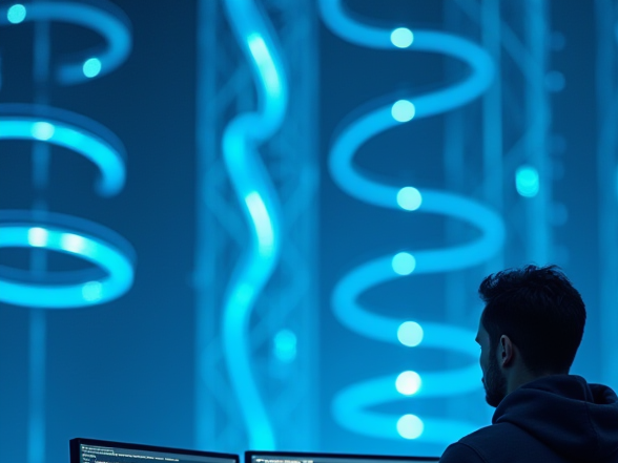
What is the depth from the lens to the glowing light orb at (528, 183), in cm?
425.4
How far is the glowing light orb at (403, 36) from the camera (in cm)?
415.6
